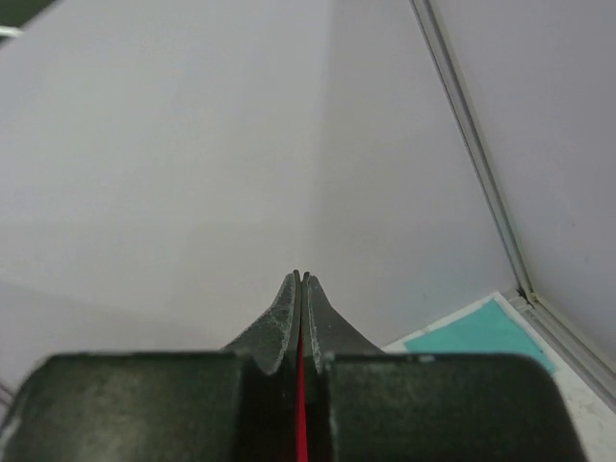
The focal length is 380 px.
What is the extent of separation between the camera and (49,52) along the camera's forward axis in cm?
62.3

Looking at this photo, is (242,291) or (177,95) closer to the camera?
(177,95)

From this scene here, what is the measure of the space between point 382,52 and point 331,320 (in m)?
0.657

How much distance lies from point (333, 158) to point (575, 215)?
15.82 inches

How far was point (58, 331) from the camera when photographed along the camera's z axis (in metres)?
0.847

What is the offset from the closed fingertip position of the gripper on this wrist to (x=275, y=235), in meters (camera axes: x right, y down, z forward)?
(-0.061, -0.014, 0.636)

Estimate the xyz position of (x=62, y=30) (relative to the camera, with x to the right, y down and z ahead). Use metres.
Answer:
(-0.401, -0.331, 0.611)

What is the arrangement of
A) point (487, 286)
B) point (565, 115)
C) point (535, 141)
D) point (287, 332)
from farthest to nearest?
1. point (487, 286)
2. point (535, 141)
3. point (565, 115)
4. point (287, 332)

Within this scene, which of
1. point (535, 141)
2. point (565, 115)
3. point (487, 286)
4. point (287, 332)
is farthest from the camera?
point (487, 286)

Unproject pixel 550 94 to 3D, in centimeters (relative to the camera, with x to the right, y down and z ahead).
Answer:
(30.5, -17.1, 46.5)

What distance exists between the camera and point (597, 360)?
664 mm

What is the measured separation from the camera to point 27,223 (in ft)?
2.425

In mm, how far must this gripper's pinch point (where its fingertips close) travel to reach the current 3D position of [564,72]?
452

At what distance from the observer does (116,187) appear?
28.38 inches

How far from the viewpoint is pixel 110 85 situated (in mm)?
647

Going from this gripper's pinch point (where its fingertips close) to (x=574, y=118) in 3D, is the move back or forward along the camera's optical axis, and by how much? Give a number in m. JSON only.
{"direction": "forward", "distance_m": 0.296}

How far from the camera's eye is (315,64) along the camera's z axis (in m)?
0.651

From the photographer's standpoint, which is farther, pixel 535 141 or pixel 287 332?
pixel 535 141

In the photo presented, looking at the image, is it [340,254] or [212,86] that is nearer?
[212,86]

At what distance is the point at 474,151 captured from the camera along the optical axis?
0.718m

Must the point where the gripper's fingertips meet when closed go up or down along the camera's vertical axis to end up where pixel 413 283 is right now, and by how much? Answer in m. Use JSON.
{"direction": "down", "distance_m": 0.097}

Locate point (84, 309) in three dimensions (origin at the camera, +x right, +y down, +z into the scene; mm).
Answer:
(-494, 172, 829)

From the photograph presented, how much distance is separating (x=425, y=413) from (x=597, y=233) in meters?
0.621

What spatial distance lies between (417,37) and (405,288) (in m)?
0.516

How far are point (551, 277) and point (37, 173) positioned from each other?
39.67 inches

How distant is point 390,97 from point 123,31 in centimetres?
46.8

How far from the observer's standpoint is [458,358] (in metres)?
0.034
